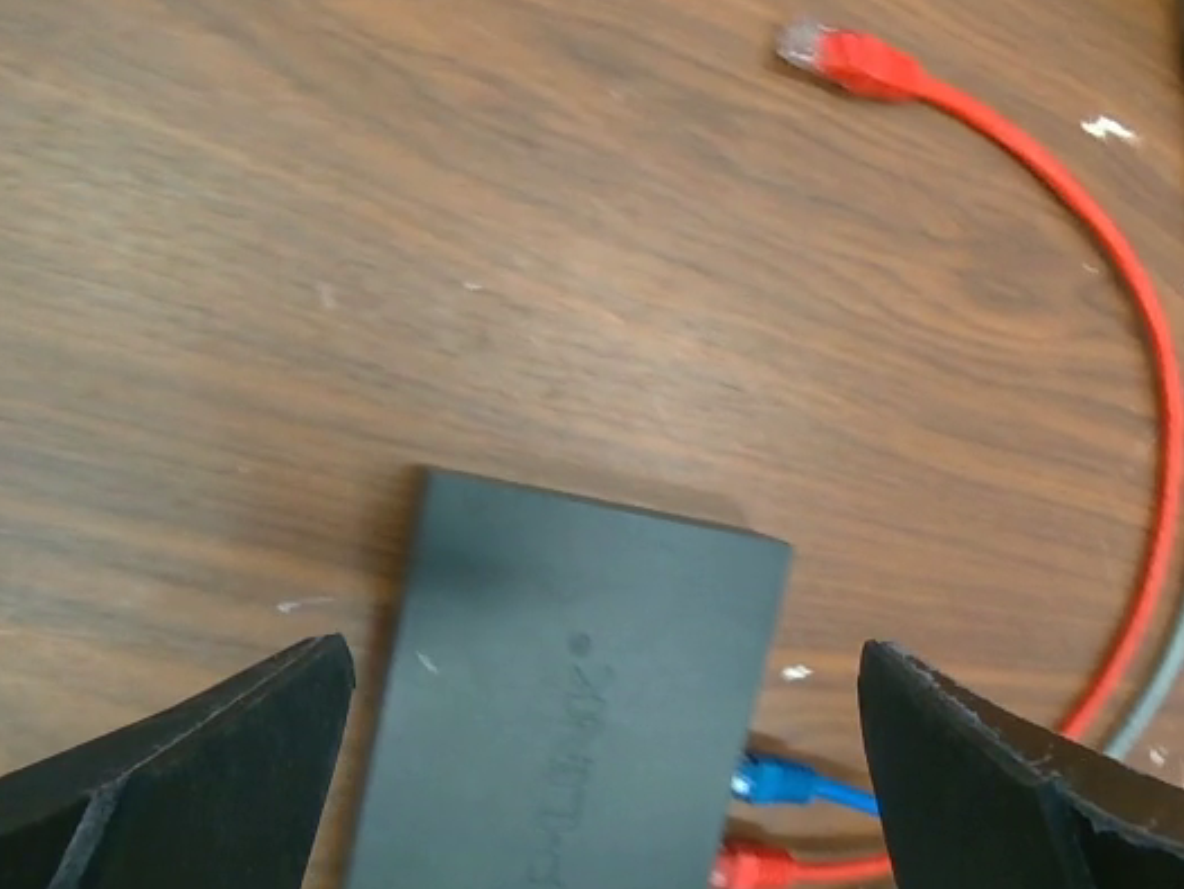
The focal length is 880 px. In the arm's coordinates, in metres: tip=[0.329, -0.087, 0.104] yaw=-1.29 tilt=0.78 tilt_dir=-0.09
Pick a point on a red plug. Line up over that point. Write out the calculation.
Red plug: pixel (856, 61)
Spot straight below the gripper: (513, 582)
Gap right in the picture ≈ 0.099 m
Gap up in the picture ≈ 0.139 m
Picture right, in the arm's axes = (cos(yaw), sin(yaw)) = (cos(-1.29), sin(-1.29)) = (0.277, -0.961)
Picture up, in the arm's axes = (-sin(yaw), cos(yaw)) = (0.961, 0.277)
Move = gap right · picture right + gap up · picture up = 0.099 · (0.277, -0.961) + 0.139 · (0.961, 0.277) = (0.161, -0.057) m
Target = tip + move = (0.329, -0.087) + (0.161, -0.057) = (0.490, -0.144) m
Distance to move = √(0.161² + (-0.057)²) = 0.171 m
Lined up before moving (within 0.02 m)? 0.171 ≥ 0.02, so no
